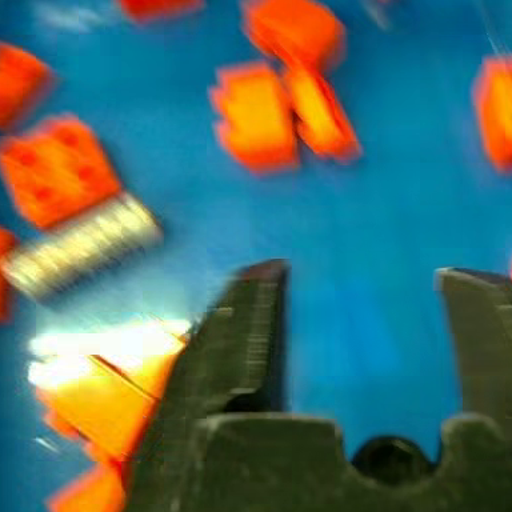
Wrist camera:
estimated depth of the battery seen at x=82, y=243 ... 18 centimetres
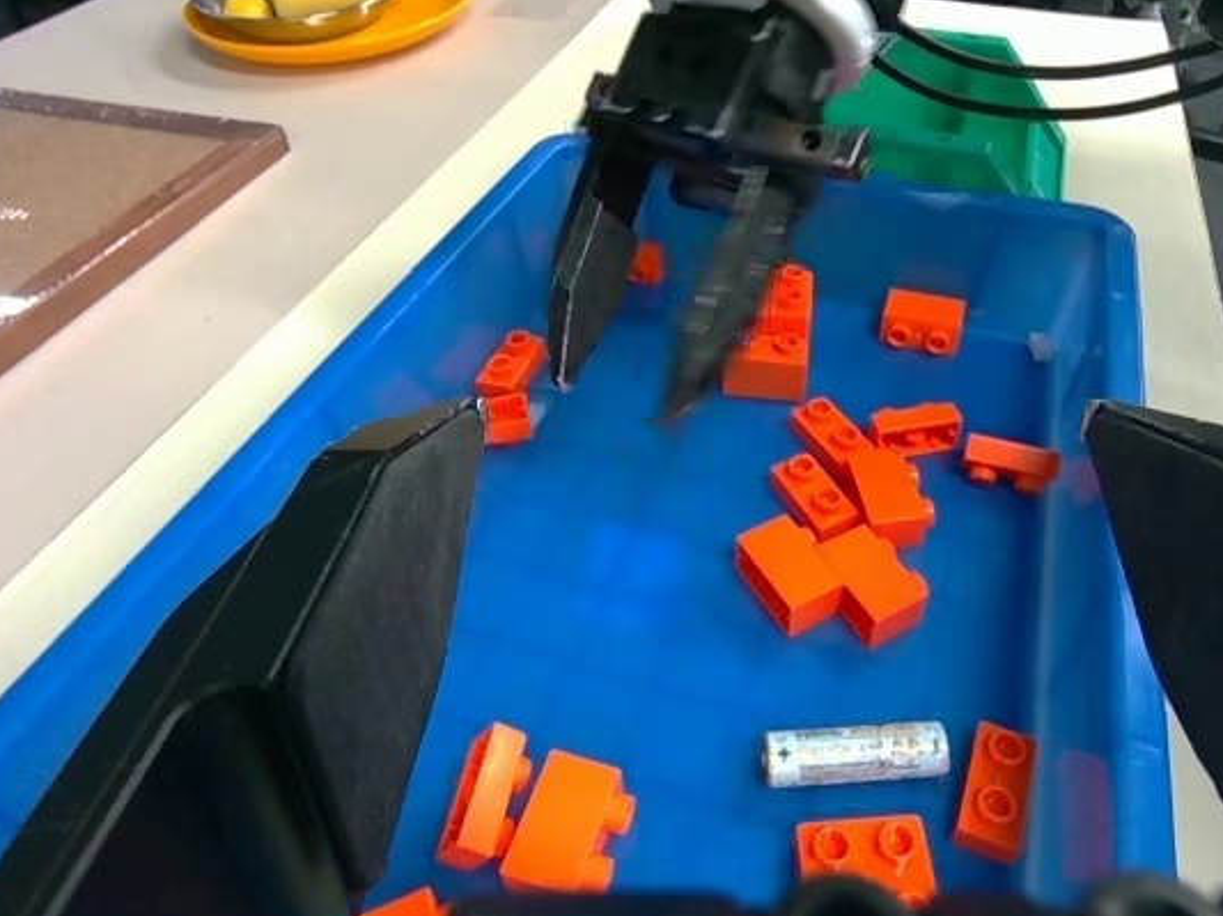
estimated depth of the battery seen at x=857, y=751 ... 23 centimetres
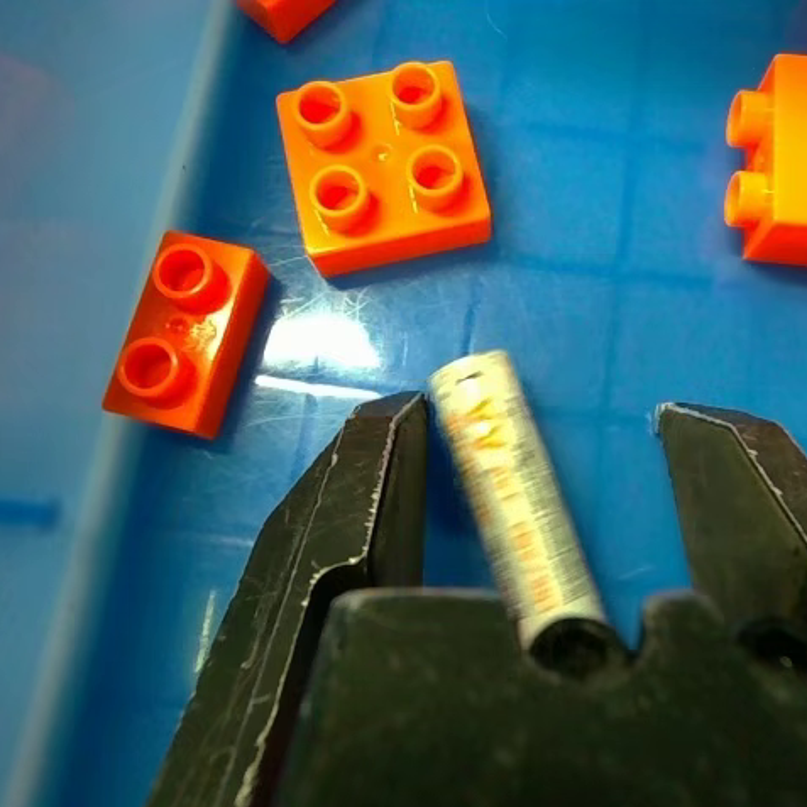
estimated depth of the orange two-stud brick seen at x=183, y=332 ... 10 centimetres
